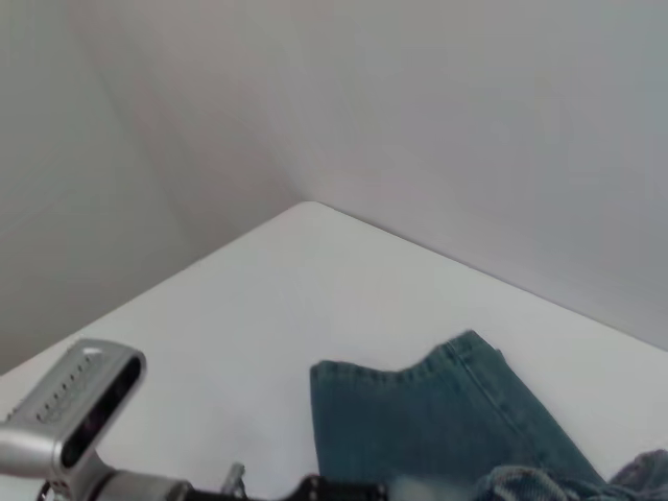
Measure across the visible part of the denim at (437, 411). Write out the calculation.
Physical size ≈ 19.9 cm
Edges: (313, 416), (544, 407)
Apparent size = √((544 − 313)² + (416 − 407)²) = 231 px
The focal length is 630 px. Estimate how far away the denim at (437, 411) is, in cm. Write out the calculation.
Depth = focal length × physical size ÷ apparent size = 630 × 19.9 ÷ 231 = 54.3 cm
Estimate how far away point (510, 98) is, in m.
0.484
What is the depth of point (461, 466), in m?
0.482
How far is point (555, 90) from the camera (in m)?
0.445
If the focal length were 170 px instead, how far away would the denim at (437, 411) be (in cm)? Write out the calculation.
Depth = focal length × physical size ÷ apparent size = 170 × 19.9 ÷ 231 = 14.6 cm
